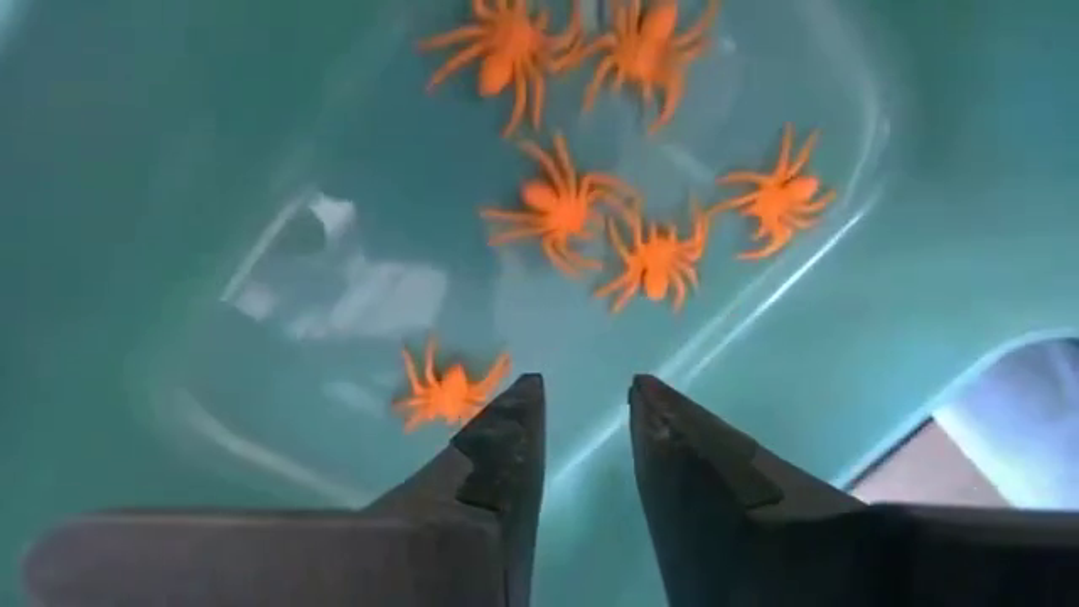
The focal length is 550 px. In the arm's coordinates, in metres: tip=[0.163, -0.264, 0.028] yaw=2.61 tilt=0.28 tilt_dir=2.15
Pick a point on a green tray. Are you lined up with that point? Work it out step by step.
Green tray: pixel (137, 201)
Going straight down, the gripper lands at: (548, 322)
Gap right in the image ≈ -0.082 m
Gap up in the image ≈ 0.039 m
Image right, in the arm's axes = (cos(yaw), sin(yaw)) = (cos(2.61), sin(2.61)) = (-0.862, 0.507)
Image up, in the arm's axes = (-sin(yaw), cos(yaw)) = (-0.507, -0.862)
Move = gap right × image right + gap up × image up = -0.082 × (-0.862, 0.507) + 0.039 × (-0.507, -0.862) = (0.051, -0.075) m
Goal = tip + move = (0.163, -0.264) + (0.051, -0.075) = (0.214, -0.339) m
Length of the move = √(0.051² + (-0.075)²) = 0.091 m
Lined up (within 0.02 m)? 0.091 ≥ 0.02, so no
